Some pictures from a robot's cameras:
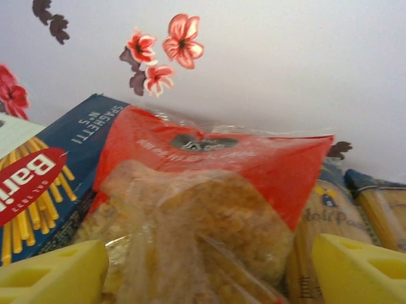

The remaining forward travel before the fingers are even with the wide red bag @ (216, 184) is 4.1 cm.
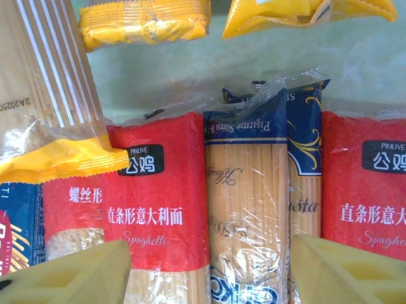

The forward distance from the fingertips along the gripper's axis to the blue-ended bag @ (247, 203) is 6.2 cm.
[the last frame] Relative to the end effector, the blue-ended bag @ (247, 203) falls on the right.
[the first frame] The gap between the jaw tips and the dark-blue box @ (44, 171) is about 13.0 cm.
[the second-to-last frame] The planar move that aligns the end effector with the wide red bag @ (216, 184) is 0.4 cm right and 0.3 cm up.
